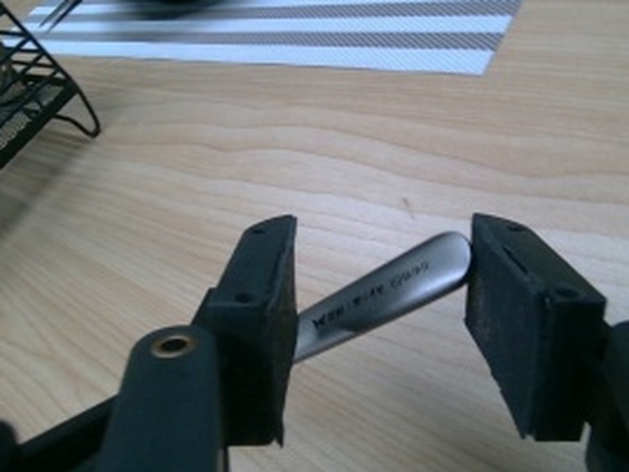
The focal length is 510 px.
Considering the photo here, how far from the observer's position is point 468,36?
0.21m

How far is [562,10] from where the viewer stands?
0.643 feet

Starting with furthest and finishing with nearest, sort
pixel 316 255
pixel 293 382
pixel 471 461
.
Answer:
pixel 316 255 → pixel 293 382 → pixel 471 461

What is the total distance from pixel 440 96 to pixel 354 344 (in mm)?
104

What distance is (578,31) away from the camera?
0.19 meters

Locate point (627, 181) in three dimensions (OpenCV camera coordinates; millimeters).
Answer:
(93, -16, 145)

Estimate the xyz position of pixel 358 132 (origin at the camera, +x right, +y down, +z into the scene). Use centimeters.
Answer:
(1.8, -4.2, 20.2)

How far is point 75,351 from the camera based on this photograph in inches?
7.68

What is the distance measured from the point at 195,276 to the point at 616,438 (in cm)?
15.4

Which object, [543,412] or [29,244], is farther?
[29,244]

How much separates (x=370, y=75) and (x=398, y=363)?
132mm

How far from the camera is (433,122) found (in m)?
0.19

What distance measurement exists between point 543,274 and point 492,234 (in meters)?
0.02

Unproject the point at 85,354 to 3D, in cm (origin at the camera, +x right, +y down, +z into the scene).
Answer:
(-8.4, 4.3, 19.2)

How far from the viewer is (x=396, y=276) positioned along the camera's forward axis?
0.309ft

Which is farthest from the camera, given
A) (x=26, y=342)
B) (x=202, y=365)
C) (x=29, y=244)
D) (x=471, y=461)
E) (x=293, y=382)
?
(x=29, y=244)

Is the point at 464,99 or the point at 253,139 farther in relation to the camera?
the point at 253,139

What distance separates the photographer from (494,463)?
0.390ft

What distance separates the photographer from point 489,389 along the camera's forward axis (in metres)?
0.13

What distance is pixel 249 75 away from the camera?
25.8cm

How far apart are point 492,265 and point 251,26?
0.25 m

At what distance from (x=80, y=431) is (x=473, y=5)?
8.81 inches
